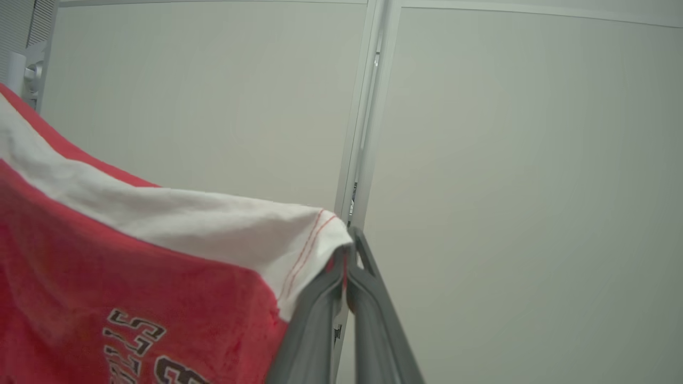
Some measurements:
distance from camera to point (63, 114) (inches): 30.8
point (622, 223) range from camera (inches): 19.7
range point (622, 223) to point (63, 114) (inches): 58.8
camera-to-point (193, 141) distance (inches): 27.4
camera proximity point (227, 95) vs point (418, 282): point (418, 282)
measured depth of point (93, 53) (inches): 30.2
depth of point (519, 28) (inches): 21.8
